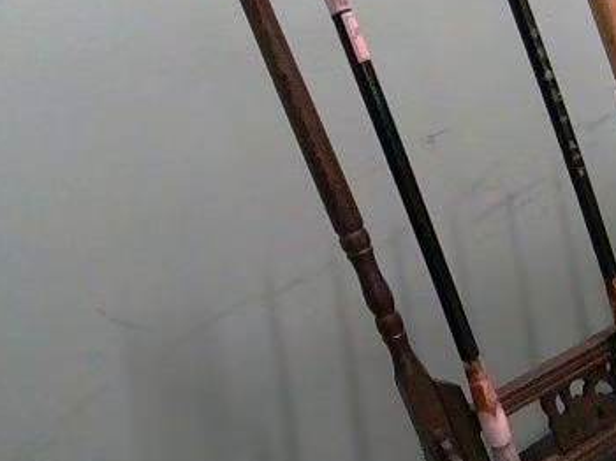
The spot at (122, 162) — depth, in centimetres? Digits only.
36.3

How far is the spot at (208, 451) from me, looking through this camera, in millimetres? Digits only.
381

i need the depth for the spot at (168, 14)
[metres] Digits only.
0.364

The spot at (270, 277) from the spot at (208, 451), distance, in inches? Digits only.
4.1

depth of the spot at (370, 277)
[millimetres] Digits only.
252

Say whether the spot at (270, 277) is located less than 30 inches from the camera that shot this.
yep

